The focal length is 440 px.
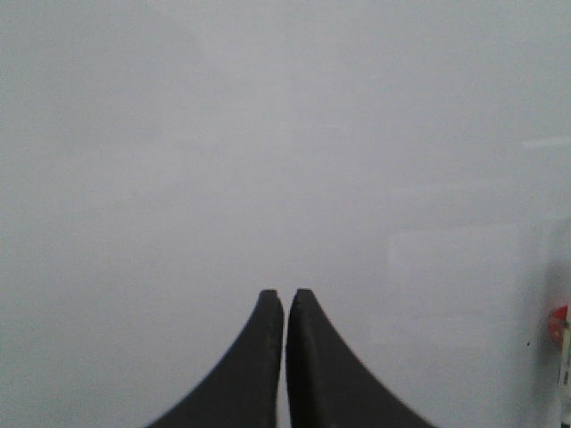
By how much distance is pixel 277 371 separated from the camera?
83 millimetres

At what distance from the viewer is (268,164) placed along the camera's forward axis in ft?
0.918

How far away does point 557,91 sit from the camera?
262 millimetres

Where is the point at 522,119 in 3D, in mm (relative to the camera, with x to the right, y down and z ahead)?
(141, -46, 265)

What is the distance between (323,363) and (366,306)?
21.6 centimetres

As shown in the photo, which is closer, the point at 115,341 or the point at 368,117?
the point at 368,117

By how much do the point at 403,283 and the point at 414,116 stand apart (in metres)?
0.106

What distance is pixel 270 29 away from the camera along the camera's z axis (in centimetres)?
27.1

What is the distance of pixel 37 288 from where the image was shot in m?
0.302

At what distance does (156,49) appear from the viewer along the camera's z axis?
0.909 ft

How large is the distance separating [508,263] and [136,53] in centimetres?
26.7

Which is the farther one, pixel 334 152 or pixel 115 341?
pixel 115 341

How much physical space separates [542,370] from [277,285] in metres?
0.177

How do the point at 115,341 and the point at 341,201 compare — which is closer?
the point at 341,201

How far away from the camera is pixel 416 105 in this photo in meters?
0.269

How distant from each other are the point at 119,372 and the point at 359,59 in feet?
0.862

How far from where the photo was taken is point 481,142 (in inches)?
10.56

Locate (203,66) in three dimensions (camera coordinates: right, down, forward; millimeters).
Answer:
(-51, -81, 276)

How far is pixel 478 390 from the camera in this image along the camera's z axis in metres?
0.288

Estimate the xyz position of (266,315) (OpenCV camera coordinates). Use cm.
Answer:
(-0.4, 2.6, 9.8)

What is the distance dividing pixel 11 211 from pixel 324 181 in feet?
0.683
